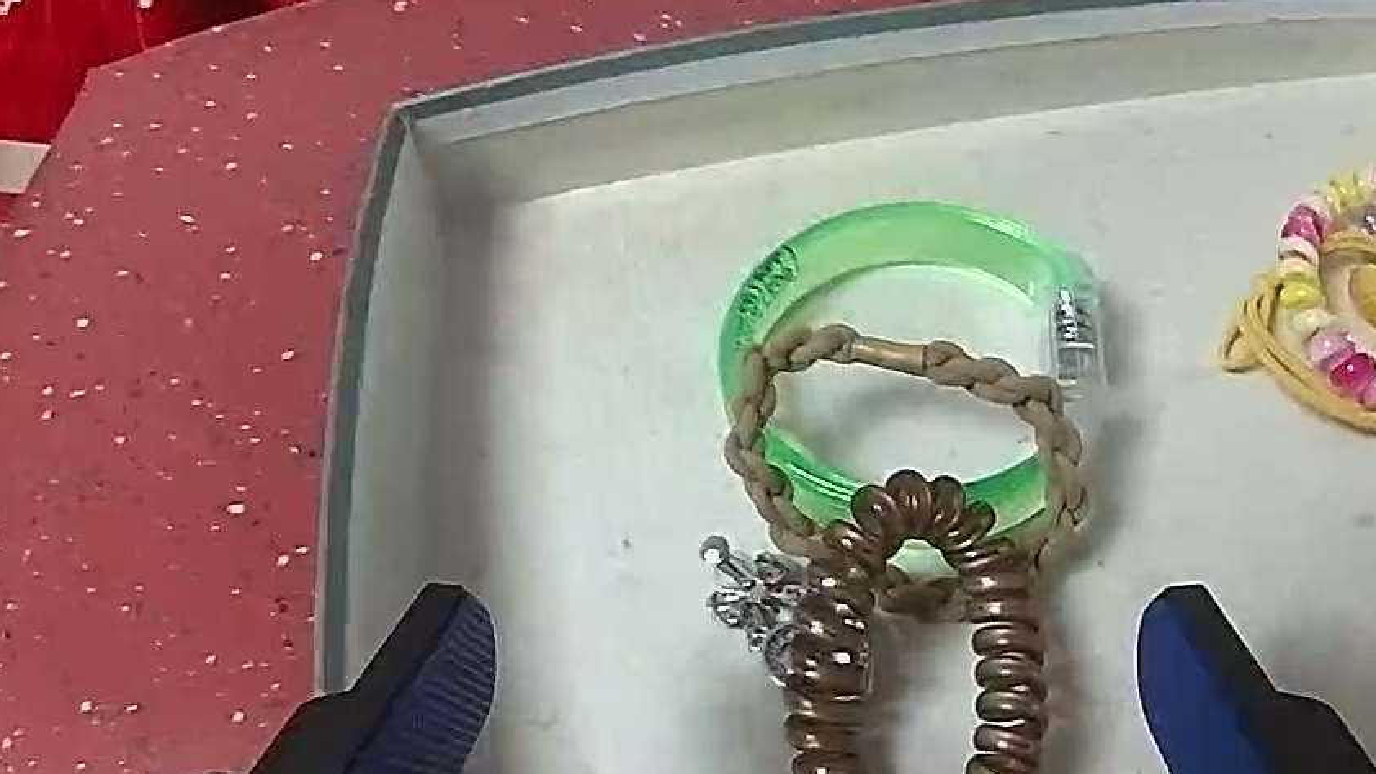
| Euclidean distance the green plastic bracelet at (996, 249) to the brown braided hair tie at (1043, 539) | 6.8 centimetres |
